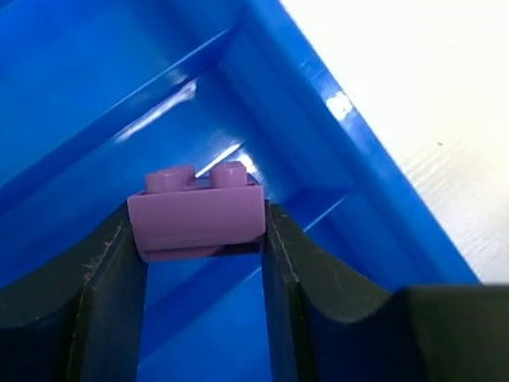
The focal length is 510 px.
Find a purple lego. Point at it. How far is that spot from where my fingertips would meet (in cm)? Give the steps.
Where the fingertips would meet: at (205, 211), depth ~ 14.9 cm
Purple lego: at (185, 218), depth ~ 12.3 cm
Ahead = object depth - fingertip depth = 12.3 - 14.9 = -2.6 cm
Right of the fingertips ~ -0.4 cm
Down from the fingertips ~ -0.2 cm
Total distance = sqrt(ahead**2 + right**2 + down**2) = sqrt((-2.6)**2 + (-0.4)**2 + (-0.2)**2) = 2.6 cm
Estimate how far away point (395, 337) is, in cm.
3.8
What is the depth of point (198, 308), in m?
0.20
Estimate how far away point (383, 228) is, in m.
0.20
